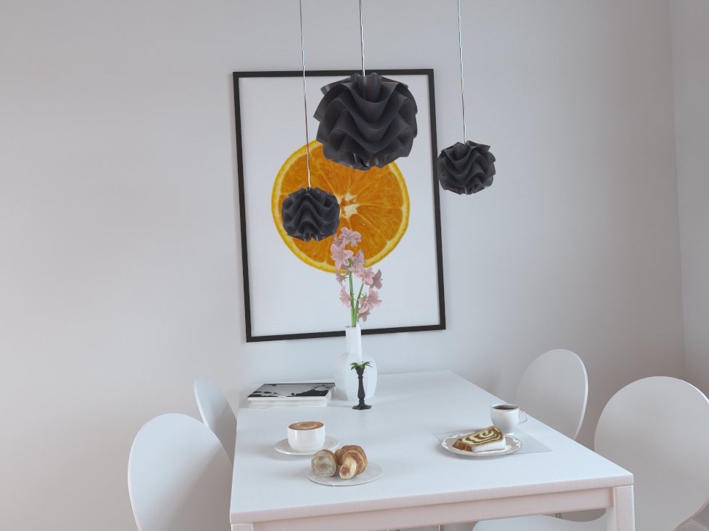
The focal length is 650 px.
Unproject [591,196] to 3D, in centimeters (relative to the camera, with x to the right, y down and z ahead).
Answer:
(99, -29, 275)

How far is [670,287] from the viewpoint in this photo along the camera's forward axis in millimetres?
2815

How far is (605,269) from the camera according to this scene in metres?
2.77

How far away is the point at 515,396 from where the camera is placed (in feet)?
8.89

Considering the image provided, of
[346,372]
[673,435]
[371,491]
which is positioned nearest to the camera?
[371,491]

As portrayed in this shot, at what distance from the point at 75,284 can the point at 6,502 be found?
2.80 feet

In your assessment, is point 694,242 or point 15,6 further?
point 694,242

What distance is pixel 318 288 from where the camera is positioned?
8.42ft

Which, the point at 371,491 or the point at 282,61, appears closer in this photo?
the point at 371,491

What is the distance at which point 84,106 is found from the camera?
2426 mm

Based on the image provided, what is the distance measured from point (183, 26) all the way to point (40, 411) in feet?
5.13

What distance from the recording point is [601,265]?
9.07 ft

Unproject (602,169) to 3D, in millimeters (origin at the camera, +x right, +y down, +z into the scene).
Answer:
(1039, -401, 2761)

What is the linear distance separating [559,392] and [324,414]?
0.91 metres

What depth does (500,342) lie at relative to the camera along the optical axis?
8.86ft

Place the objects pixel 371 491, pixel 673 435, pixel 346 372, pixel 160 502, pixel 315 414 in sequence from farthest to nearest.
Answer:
pixel 346 372, pixel 315 414, pixel 673 435, pixel 160 502, pixel 371 491

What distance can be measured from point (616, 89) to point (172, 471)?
2.31 m

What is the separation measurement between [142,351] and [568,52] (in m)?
2.11

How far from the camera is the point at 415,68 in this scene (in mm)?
2629

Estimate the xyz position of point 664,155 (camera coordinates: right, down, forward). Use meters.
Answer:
(1.31, -0.47, 2.81)

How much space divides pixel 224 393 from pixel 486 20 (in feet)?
6.02

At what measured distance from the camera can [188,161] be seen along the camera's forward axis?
8.17 ft
